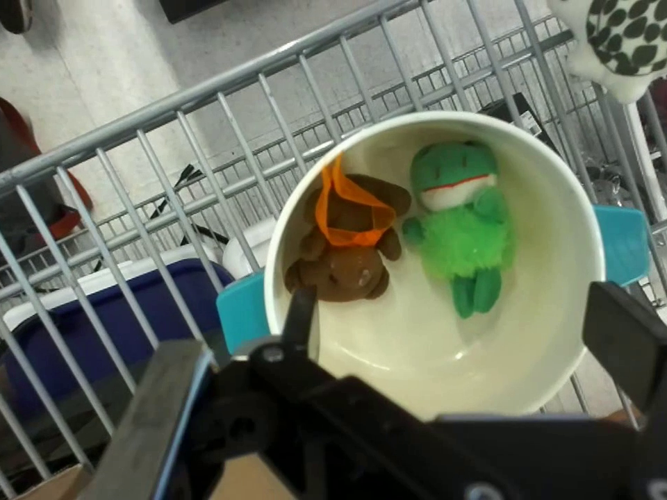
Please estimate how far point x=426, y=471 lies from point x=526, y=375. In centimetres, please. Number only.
13.8
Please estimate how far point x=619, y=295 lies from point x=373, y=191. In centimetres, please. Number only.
9.9
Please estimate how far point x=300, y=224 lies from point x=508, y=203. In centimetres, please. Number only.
8.5
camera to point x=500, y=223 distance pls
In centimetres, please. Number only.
20.1
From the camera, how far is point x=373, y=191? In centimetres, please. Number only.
20.7
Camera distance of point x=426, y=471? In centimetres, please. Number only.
7.4
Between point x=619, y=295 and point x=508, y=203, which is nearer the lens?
point x=619, y=295
